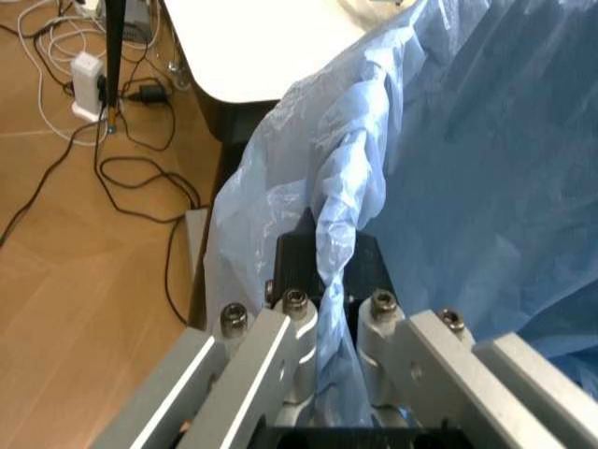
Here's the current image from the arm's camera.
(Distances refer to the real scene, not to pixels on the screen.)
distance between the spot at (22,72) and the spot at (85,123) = 0.266 meters
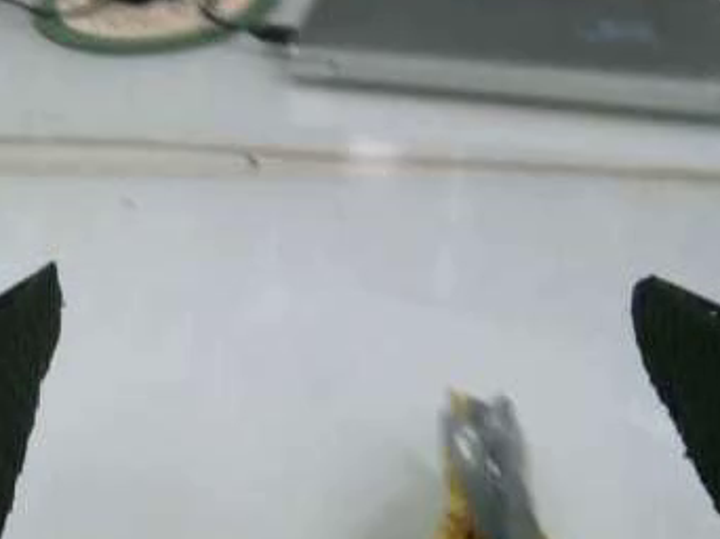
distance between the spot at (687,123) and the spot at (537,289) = 0.192 meters
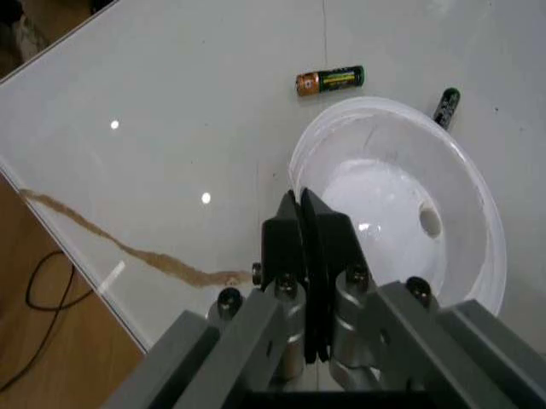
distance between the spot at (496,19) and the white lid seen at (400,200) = 0.156 meters
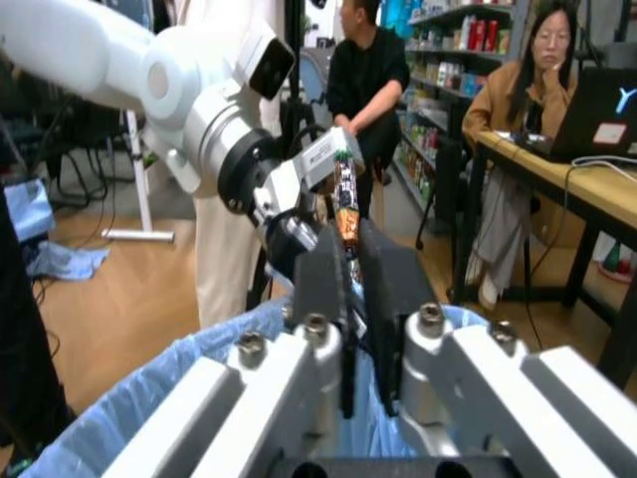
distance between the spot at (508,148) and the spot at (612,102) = 0.335 meters
